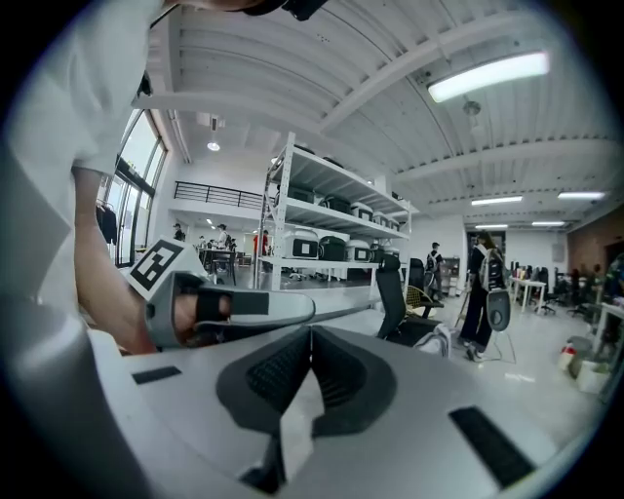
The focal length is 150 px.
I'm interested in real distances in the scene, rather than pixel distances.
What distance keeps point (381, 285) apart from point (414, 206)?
3.818 meters

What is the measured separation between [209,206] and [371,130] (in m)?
6.804

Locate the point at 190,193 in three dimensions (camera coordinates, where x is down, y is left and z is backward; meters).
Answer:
(-2.556, 5.449, -5.161)

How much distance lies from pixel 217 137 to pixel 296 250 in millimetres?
5938

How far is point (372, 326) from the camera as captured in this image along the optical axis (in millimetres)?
1812

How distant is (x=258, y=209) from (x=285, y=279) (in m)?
4.005

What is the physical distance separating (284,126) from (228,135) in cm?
414.7

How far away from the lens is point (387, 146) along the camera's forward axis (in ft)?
6.683

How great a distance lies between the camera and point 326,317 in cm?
203.2

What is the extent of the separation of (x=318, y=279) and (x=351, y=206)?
11.696 ft

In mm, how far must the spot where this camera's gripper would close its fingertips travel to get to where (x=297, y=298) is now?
36

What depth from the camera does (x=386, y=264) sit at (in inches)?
47.49

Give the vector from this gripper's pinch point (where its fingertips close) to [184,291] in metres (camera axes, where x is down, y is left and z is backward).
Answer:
(-0.012, 0.122, -0.010)

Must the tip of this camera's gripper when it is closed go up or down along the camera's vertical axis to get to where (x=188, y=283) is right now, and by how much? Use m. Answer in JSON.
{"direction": "up", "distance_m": 0.022}

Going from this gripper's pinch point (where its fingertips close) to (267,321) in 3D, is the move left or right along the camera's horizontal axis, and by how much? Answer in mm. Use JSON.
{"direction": "left", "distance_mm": 33}

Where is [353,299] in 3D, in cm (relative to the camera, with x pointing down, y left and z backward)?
(51.6, -42.1, -149.3)

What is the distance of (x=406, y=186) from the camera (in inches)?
126.55

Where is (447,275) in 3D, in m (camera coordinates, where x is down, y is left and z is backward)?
(0.796, -4.371, -3.836)

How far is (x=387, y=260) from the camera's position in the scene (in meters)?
1.231

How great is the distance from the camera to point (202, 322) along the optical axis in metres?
0.109

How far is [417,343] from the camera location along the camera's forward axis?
0.454 meters

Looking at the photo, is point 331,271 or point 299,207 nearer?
point 299,207

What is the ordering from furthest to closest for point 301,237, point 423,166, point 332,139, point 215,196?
point 215,196 > point 423,166 > point 332,139 > point 301,237

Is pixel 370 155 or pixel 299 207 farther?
pixel 370 155

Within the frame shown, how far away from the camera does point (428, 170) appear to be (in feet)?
7.180

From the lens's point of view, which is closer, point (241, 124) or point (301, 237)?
point (301, 237)

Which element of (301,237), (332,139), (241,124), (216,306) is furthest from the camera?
(241,124)
